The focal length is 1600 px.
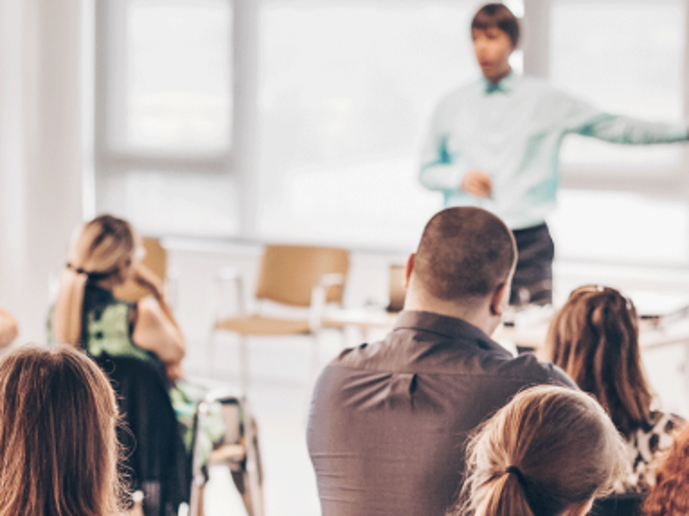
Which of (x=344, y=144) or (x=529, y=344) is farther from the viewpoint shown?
(x=344, y=144)

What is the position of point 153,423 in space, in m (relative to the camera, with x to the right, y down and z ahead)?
(-0.53, 0.46, 4.44)

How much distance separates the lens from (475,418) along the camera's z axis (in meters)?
2.80

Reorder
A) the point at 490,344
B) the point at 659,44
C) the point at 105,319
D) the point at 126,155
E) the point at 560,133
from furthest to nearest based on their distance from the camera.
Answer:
1. the point at 126,155
2. the point at 659,44
3. the point at 560,133
4. the point at 105,319
5. the point at 490,344

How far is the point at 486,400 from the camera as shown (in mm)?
2803

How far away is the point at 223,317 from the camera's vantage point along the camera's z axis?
8.31m

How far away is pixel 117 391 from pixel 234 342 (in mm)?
4459

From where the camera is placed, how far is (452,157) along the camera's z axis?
19.2ft

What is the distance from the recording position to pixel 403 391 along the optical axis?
2861 millimetres

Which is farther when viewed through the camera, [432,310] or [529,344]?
[529,344]

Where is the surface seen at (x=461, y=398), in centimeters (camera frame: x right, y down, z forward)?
(21, 25, 282)

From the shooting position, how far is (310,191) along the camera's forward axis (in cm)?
876

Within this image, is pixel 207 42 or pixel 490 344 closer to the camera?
pixel 490 344

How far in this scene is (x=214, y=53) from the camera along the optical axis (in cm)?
895

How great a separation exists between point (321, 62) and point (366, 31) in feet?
1.02

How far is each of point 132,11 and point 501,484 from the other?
24.9 ft

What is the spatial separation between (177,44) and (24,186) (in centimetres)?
117

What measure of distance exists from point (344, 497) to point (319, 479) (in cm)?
10

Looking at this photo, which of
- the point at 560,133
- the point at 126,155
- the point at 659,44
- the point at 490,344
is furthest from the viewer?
the point at 126,155

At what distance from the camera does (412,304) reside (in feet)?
10.0

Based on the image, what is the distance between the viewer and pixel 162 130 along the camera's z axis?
914 centimetres

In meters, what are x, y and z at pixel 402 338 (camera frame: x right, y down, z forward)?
(0.11, 0.15, 2.94)

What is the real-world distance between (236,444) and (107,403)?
2.66 meters
